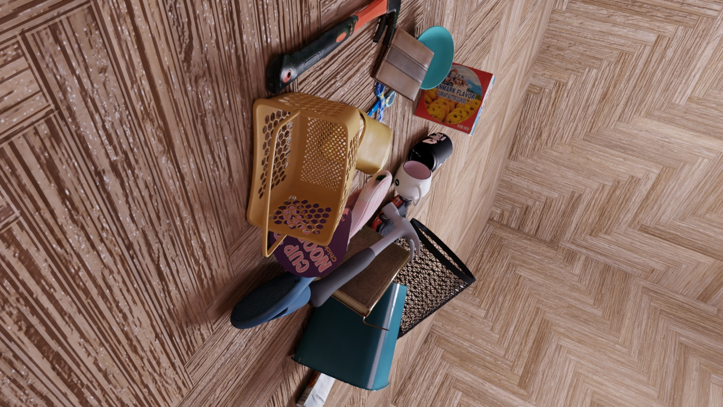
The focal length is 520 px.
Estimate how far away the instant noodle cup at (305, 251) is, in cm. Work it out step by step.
Endpoints: (273, 253), (351, 216)
Real size ≈ 14.0 cm
Size in the image = √((351 − 273)² + (253 − 216)²) = 86 px
Depth = focal length × real size ÷ size in the image = 520 × 14.0 ÷ 86 = 84.7 cm
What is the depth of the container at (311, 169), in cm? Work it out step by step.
Endpoints: (304, 93), (304, 239)
Real size ≈ 18.9 cm
Size in the image = 239 − 93 = 146 px
Depth = focal length × real size ÷ size in the image = 520 × 18.9 ÷ 146 = 67.3 cm
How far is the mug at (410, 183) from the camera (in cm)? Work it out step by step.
Endpoints: (423, 163), (403, 199)
Real size ≈ 9.7 cm
Size in the image = √((423 − 403)² + (199 − 163)²) = 41 px
Depth = focal length × real size ÷ size in the image = 520 × 9.7 ÷ 41 = 123.0 cm
